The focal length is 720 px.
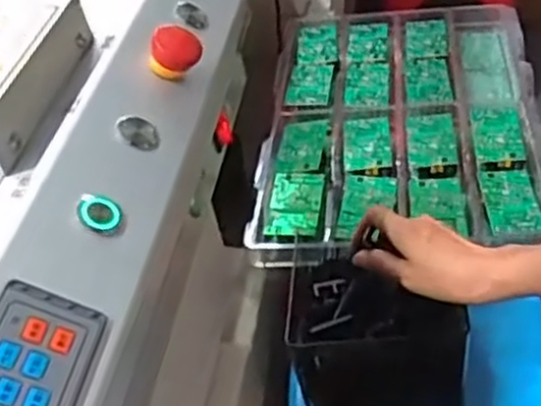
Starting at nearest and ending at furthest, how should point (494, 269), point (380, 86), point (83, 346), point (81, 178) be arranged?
point (83, 346) < point (81, 178) < point (494, 269) < point (380, 86)

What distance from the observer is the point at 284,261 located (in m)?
0.815

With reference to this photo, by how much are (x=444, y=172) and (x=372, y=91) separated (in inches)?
7.08

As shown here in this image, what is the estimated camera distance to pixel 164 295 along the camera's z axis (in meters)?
0.394

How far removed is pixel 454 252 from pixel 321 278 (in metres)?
0.169

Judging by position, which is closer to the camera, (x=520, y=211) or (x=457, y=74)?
(x=520, y=211)

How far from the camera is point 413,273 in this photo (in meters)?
0.602

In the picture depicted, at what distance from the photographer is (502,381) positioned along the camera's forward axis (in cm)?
71.1

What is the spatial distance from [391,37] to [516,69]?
0.646 ft

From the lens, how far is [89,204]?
14.04 inches

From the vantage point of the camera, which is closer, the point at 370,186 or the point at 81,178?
the point at 81,178

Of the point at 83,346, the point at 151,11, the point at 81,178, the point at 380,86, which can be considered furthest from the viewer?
the point at 380,86

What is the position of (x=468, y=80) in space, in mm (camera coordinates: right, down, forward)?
(281, -173, 993)

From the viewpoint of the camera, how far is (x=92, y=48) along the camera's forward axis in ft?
1.418

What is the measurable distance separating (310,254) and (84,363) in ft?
1.638

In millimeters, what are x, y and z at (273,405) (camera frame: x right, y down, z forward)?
(7, 229, 868)

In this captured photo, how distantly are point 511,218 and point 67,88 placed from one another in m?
0.530

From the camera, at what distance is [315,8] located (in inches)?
48.23

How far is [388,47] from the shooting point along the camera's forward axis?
3.422 feet

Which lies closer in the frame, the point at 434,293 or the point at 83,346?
the point at 83,346

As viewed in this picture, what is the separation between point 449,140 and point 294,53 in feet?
0.997

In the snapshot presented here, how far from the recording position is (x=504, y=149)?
2.806 feet

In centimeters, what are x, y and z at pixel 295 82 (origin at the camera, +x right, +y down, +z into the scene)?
(3.5, -17.0, 102.0)
